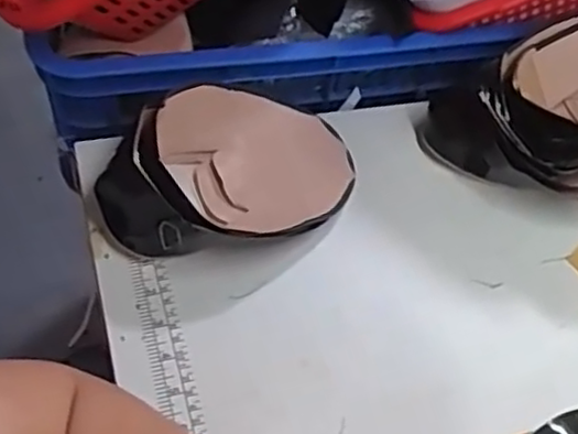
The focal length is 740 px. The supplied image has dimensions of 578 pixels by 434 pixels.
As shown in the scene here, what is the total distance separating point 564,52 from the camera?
2.090 feet

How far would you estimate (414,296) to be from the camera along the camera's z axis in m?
0.560

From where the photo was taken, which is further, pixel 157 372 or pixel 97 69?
pixel 97 69

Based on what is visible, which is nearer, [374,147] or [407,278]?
[407,278]

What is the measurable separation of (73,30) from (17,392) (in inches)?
13.51

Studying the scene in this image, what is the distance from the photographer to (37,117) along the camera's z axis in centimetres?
140.5

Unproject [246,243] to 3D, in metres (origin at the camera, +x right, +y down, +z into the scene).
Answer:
(-0.032, 0.020, 0.560)

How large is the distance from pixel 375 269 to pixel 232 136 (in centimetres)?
15.6

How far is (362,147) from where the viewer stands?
64.1cm

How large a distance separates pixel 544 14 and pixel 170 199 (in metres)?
0.382

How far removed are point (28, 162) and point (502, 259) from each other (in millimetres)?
1046

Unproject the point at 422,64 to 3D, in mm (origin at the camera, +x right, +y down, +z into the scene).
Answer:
(119, -137, 666)

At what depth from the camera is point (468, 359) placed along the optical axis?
0.534 metres

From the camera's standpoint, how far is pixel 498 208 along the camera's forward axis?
0.616 m

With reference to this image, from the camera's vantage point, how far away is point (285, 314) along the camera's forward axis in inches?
21.08

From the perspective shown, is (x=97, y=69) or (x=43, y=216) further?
(x=43, y=216)

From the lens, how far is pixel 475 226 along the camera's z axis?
60.4 cm

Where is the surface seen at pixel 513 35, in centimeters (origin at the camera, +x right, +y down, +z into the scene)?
(19.9, -16.0, 65.7)

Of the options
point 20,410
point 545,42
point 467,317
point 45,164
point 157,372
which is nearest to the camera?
point 20,410

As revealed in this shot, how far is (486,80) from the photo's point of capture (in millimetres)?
619

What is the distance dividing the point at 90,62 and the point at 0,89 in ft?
3.261

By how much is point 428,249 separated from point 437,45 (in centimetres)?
18.6

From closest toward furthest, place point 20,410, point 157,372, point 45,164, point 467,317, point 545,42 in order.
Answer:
point 20,410, point 157,372, point 467,317, point 545,42, point 45,164
